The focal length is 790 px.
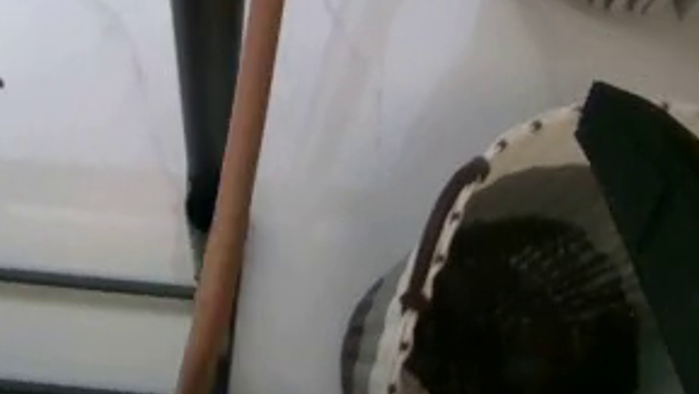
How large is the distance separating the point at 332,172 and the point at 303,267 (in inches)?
5.94

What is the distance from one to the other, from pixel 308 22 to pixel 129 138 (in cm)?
34.2

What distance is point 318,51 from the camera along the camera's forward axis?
1.235 metres

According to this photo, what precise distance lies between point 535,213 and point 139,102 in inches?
23.16

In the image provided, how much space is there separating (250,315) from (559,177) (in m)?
0.457

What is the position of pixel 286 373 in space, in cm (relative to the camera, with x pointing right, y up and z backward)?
(-8.9, -24.1, -109.8)

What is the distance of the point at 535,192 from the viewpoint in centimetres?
97.4

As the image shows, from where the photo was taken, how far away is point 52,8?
117.3cm

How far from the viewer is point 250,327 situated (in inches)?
43.65

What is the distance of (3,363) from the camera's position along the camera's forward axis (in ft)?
3.386

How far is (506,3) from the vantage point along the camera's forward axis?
1.307 m

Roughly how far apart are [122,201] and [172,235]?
0.301 ft

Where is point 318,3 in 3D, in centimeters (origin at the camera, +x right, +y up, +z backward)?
(-5.1, 31.3, -125.3)

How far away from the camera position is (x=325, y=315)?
113.2 cm

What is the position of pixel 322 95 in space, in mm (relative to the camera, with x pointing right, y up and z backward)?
(-42, 159, -1219)

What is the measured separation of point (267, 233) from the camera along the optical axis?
1151 mm

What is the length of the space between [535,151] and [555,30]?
0.556 meters

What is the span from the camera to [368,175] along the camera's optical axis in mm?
1201
